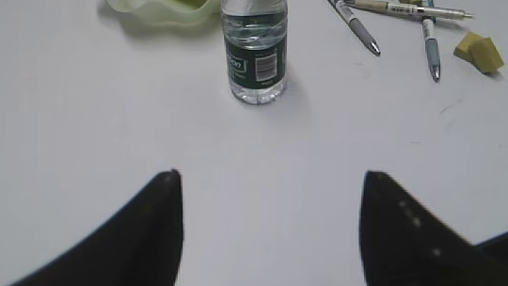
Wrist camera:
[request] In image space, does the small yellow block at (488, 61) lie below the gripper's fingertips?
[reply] no
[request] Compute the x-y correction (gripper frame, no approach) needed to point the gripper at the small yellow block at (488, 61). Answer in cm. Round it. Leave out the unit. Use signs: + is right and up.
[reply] +22, -7
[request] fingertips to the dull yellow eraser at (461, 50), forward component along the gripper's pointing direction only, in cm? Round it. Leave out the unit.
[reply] 36
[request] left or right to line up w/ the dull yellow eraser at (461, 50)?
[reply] right
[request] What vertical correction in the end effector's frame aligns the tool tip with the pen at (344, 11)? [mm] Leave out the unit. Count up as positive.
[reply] -42
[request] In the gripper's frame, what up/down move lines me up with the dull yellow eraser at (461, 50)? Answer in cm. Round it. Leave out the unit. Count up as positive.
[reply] -7
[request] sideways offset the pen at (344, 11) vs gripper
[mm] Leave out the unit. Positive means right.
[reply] +92
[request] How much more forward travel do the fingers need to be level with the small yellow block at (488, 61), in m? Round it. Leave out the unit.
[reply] 0.34
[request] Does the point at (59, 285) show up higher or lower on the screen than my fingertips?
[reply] lower
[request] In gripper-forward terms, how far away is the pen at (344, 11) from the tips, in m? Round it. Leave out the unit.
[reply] 0.43
